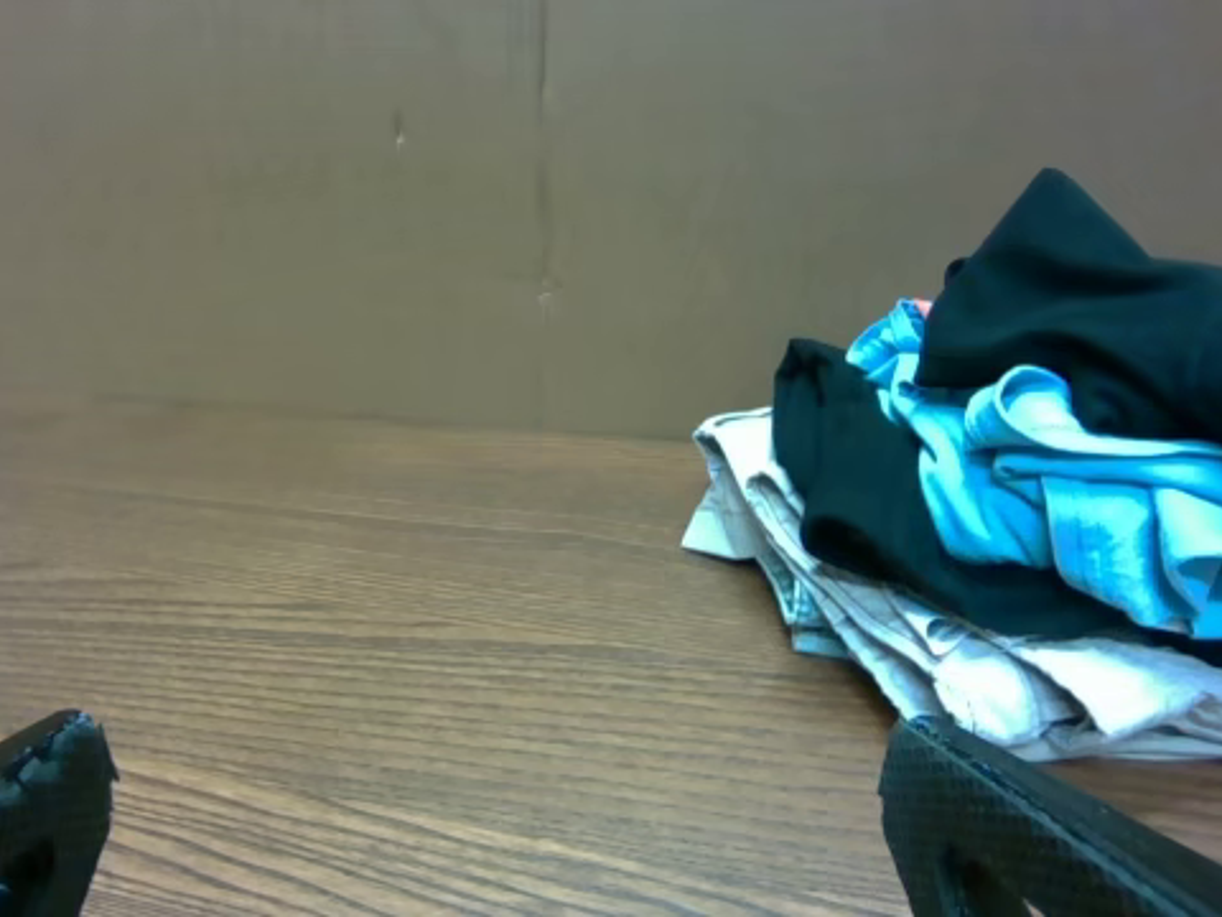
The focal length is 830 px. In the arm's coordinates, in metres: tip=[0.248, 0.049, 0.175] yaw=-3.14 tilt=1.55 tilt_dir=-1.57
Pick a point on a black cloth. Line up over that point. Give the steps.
Black cloth: pixel (1177, 340)
Spot straight below the gripper: below the image
Offset right in the image ≈ 0.244 m
Offset up in the image ≈ 0.215 m
Image right, in the arm's axes = (cos(yaw), sin(yaw)) = (cos(-3.14), sin(-3.14)) = (-1.000, -0.002)
Image up, in the arm's axes = (-sin(yaw), cos(yaw)) = (0.002, -1.000)
Move = offset right × image right + offset up × image up = 0.244 × (-1.000, -0.002) + 0.215 × (0.002, -1.000) = (-0.244, -0.215) m
Goal = tip + move = (0.248, 0.049) + (-0.244, -0.215) = (0.004, -0.166) m
Length of the move = √((-0.244)² + (-0.215)²) = 0.325 m
Lined up to begin with (within 0.02 m)? 0.325 ≥ 0.02, so no
